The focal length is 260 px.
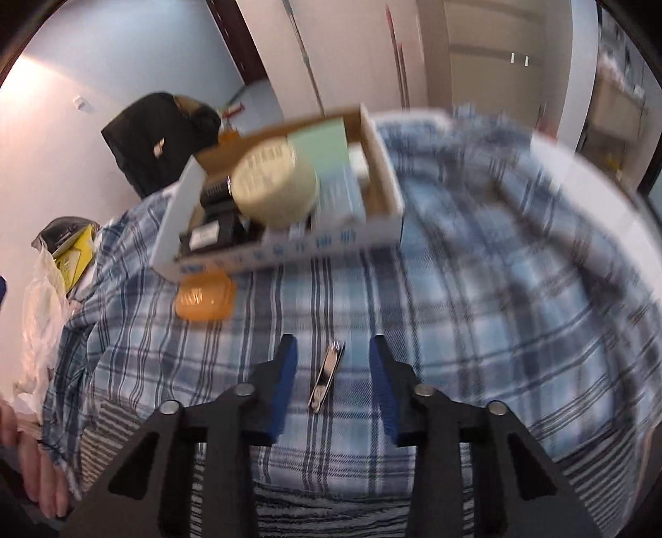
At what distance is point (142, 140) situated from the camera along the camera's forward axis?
946 mm

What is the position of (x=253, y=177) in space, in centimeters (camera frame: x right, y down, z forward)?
(-6.2, -8.0, 18.9)

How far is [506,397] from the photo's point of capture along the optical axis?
0.126 metres

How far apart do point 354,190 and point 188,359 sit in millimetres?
209

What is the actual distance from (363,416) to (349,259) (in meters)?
0.122

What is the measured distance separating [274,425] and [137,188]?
1.647m

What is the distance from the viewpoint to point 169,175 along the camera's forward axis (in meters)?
1.145

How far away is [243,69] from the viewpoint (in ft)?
9.338

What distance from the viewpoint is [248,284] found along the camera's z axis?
220mm

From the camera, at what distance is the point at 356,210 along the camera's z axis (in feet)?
0.639

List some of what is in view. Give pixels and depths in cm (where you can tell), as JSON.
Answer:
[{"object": "plaid cloth", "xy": [476, 332], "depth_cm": 15.5}, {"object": "nail clipper", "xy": [327, 377], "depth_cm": 16.4}, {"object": "white counter", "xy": [579, 174]}]

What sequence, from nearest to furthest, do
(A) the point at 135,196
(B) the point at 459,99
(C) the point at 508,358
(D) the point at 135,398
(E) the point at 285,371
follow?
(E) the point at 285,371 → (C) the point at 508,358 → (D) the point at 135,398 → (B) the point at 459,99 → (A) the point at 135,196

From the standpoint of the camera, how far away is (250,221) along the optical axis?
22.9cm

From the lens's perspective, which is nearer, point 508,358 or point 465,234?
point 508,358

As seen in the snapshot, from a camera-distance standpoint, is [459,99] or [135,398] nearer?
[135,398]

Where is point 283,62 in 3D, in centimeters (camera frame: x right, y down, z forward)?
(-26.9, -123.9, 106.5)

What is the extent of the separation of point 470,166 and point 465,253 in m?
0.092

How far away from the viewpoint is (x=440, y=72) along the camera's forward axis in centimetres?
84.4
